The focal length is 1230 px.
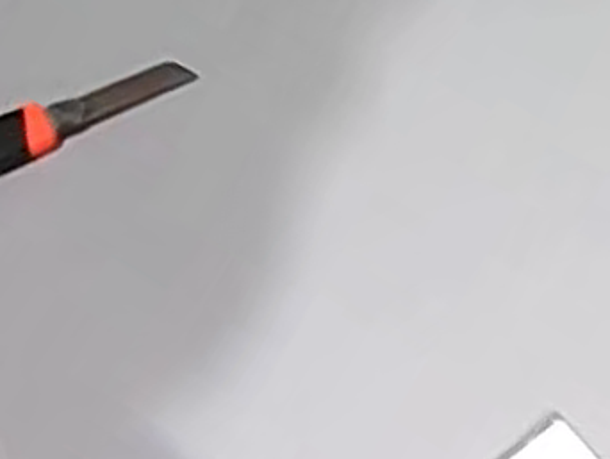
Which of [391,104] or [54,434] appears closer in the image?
[54,434]

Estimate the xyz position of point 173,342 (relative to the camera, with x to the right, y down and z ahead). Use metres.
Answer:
(-0.076, 0.065, 0.716)

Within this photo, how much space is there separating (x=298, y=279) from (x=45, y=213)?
0.154 m

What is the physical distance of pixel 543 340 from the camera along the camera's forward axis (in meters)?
0.733

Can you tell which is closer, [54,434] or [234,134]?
[54,434]

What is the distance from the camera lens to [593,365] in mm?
730

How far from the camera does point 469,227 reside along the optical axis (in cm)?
73.9

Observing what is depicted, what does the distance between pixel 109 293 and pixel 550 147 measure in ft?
0.911

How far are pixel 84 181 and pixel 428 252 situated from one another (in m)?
0.210

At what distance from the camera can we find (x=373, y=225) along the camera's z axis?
0.736 meters

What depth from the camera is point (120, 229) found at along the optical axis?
73.3cm

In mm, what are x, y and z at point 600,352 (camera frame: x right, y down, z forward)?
(177, 74, 730)

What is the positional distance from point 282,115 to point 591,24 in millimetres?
196

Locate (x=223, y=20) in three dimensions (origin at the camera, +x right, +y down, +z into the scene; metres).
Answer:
(-0.051, -0.131, 0.774)

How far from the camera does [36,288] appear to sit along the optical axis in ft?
2.339

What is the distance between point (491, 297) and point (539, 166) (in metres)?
0.084

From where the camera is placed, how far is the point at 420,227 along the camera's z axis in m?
0.738

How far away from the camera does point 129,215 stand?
73.7cm

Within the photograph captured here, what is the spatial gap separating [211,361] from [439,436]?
140mm

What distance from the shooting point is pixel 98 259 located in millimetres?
728
